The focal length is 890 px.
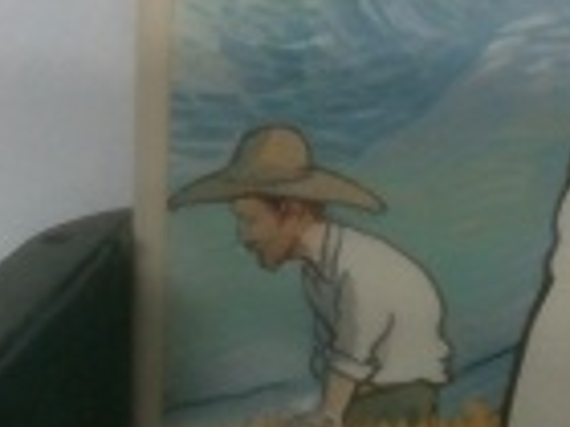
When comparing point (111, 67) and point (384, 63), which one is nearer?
point (384, 63)

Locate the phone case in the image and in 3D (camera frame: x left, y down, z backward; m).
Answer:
(555, 225), at (-0.023, 0.001, -0.073)

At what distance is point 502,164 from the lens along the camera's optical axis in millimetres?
74

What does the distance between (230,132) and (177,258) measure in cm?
1.2

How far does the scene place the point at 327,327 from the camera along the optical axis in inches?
3.04

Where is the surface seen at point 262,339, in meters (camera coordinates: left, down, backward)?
(0.002, 0.011, -0.079)

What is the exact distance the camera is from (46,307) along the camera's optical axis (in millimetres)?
72

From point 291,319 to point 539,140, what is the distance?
1.04 inches

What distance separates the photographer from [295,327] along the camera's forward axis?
3.07 inches

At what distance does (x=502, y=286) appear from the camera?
0.07 meters

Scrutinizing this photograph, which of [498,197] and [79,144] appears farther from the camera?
[79,144]

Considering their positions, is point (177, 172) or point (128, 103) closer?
point (177, 172)

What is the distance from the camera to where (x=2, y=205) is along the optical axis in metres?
0.10

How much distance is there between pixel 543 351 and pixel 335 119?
0.087 feet

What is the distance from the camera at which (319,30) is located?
0.245 ft

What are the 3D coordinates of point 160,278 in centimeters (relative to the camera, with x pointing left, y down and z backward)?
(1.1, 0.6, -8.2)

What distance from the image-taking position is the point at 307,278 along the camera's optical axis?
77 mm

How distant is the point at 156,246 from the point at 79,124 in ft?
0.09
